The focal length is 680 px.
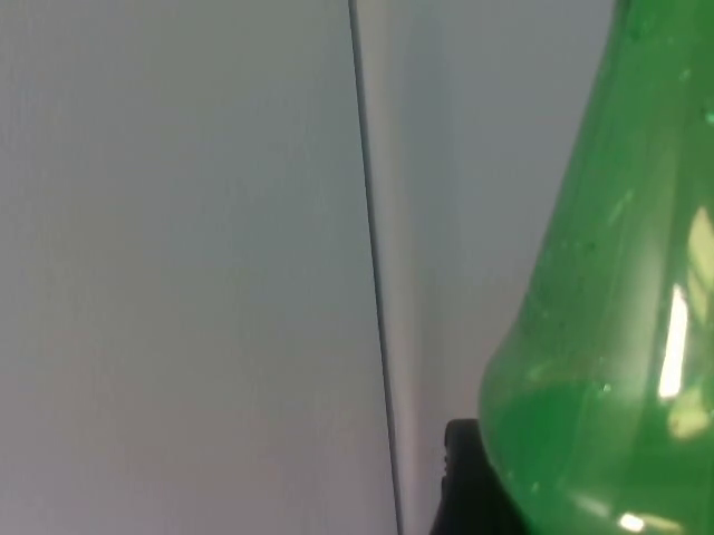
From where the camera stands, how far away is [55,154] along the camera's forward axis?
216 millimetres

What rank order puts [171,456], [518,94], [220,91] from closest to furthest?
[220,91]
[171,456]
[518,94]

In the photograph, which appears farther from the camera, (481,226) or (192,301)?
(481,226)

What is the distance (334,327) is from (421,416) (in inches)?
2.47

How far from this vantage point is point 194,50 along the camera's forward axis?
22.6 centimetres

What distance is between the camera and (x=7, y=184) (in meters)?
0.213

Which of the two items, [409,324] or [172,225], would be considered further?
[409,324]

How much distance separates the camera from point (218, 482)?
10.60 inches

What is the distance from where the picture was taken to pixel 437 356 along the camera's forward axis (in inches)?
11.74

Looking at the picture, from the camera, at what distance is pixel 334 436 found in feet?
0.941

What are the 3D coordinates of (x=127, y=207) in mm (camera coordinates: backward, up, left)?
(-229, 24, 78)

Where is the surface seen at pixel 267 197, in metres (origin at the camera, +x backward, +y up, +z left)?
(-0.248, 0.030, 0.034)

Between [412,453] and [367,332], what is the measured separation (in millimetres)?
64

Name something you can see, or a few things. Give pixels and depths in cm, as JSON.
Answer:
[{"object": "grey partition wall", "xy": [167, 224], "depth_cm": 23.6}]

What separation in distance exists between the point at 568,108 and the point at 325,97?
11.0 centimetres

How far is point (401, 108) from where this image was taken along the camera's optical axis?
0.855 feet

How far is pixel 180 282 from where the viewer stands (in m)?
0.243

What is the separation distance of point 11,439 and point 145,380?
0.046 meters
